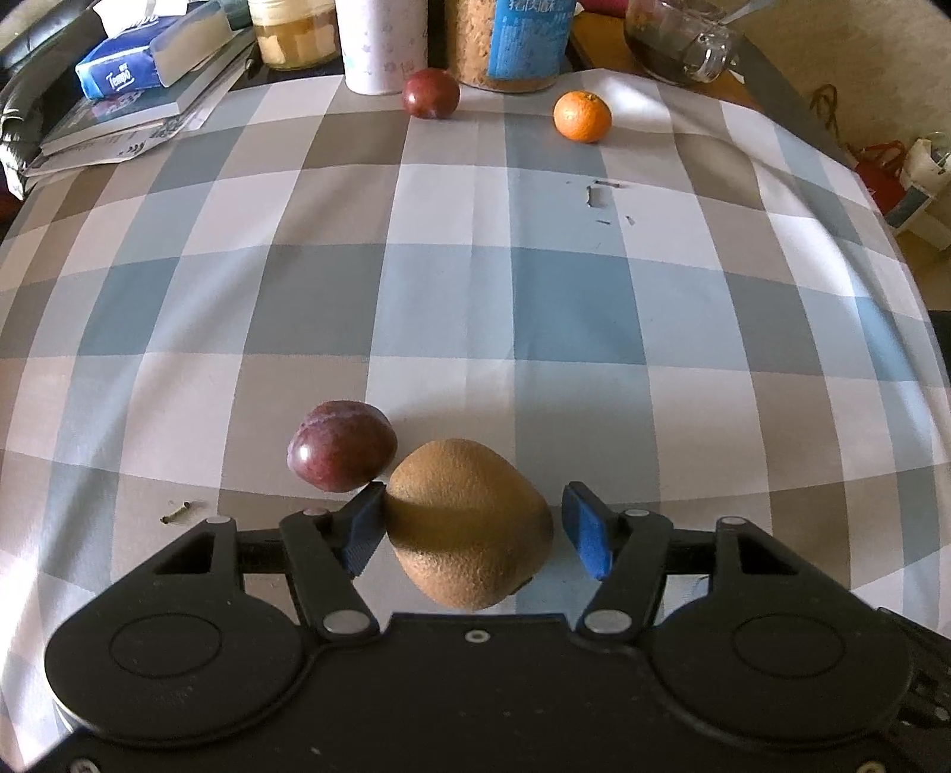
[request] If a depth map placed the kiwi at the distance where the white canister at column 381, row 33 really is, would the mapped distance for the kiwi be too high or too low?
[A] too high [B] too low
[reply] [A] too high
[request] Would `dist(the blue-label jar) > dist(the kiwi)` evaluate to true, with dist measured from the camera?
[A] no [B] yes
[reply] [B] yes
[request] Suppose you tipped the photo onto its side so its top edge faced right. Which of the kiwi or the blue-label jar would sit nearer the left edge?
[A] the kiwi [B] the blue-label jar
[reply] [A] the kiwi
